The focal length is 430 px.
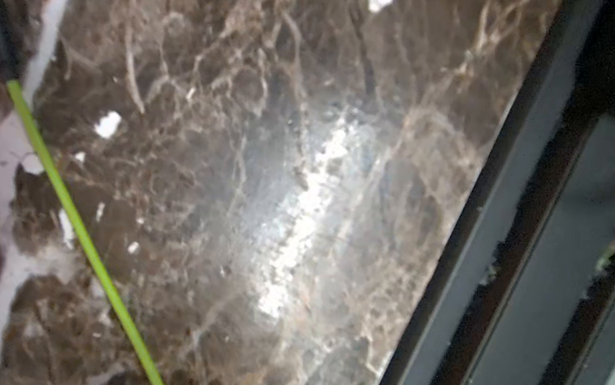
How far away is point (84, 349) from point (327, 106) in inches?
3.31

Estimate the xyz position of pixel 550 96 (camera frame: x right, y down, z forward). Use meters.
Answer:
(0.061, -0.023, 0.133)

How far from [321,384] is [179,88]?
0.268ft

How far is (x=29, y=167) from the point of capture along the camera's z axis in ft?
0.298

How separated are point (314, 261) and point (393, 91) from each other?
0.045 metres

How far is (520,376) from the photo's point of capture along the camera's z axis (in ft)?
0.452

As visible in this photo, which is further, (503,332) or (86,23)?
(503,332)

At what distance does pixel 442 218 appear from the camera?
126mm

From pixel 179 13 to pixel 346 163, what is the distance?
54mm

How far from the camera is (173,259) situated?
4.06 inches

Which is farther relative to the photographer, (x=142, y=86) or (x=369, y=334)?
(x=369, y=334)

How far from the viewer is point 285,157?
11.1 centimetres

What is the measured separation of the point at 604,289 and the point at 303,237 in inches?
3.52

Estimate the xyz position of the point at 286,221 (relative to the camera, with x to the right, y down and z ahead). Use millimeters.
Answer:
(-6, 7, 112)

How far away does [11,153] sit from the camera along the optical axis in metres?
0.089

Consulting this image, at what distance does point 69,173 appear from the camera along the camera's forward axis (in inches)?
3.70

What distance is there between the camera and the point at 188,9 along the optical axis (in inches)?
3.97

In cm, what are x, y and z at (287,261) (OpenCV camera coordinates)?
(-0.6, 1.7, 11.3)

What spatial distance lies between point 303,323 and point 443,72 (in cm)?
7.1

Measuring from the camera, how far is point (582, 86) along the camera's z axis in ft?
0.445
